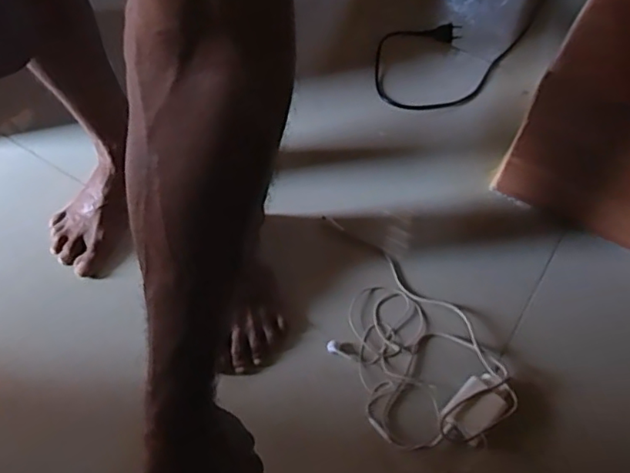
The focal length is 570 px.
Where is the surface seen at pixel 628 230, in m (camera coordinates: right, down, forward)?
(0.433, -0.008, 0.789)

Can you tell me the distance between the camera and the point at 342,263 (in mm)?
808

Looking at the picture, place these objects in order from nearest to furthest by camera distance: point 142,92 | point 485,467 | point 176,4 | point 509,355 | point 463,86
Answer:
point 176,4 < point 142,92 < point 485,467 < point 509,355 < point 463,86

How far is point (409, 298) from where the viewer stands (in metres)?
0.777

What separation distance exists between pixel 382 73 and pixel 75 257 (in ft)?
1.958

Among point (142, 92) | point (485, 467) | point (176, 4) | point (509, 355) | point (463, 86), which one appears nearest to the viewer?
point (176, 4)

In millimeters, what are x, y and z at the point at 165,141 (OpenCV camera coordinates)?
(-73, -47, 280)

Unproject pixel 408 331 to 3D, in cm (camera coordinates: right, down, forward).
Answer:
(12.3, 12.5, 75.3)

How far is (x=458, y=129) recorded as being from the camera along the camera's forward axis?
3.146ft

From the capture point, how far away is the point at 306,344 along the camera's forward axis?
0.733 m

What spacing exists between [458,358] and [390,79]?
1.705ft

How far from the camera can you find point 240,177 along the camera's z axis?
0.289 m

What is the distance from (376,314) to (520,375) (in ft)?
0.649

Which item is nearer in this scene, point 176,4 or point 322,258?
point 176,4

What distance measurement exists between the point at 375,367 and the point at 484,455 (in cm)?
16.1

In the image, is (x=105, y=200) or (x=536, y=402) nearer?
(x=536, y=402)

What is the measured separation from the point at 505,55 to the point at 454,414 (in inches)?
27.16

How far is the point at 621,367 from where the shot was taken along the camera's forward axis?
37.17 inches

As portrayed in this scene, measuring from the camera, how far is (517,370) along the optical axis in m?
0.740

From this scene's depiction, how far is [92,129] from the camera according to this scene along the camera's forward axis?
767mm

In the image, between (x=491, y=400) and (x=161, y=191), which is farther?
(x=491, y=400)

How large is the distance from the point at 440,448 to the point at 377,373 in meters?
0.114

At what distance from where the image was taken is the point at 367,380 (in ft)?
2.342
